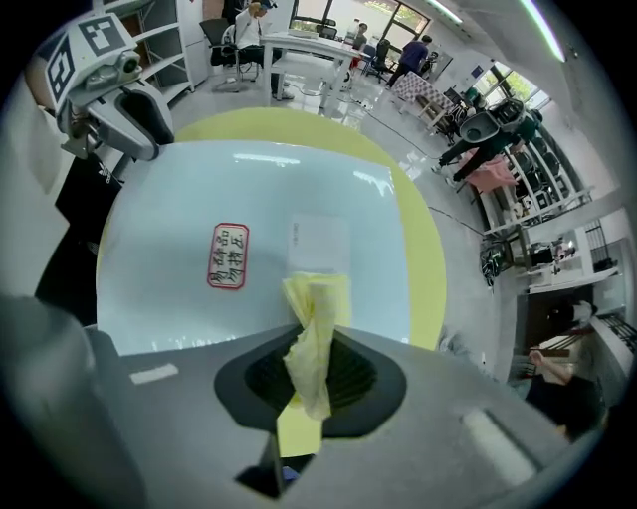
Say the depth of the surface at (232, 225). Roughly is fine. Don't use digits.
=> eleven centimetres
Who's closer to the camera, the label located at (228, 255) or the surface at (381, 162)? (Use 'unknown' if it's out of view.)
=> the label located at (228, 255)
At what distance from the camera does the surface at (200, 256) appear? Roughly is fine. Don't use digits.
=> ten centimetres
